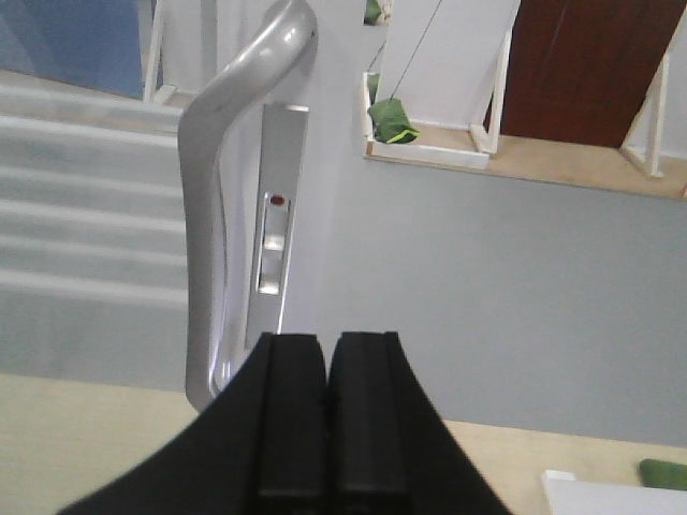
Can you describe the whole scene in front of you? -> A large curved silver handle stands upright beside a narrow metal plate on a pale grey surface, with my dark gripper fingers at the bottom of the view. Behind it are white frame-like supports, a green item, a dark reddish-brown panel and a blue area at the upper left. Light tan surfaces show along the bottom and in the background.
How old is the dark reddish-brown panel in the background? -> I can't tell its age from a photo.
what is distance of the lock plate at (277,205) to the camera
(in metres) Roughly is fine. Answer in JSON. -> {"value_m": 0.4}
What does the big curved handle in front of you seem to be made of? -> Smooth, silver-grey metal.
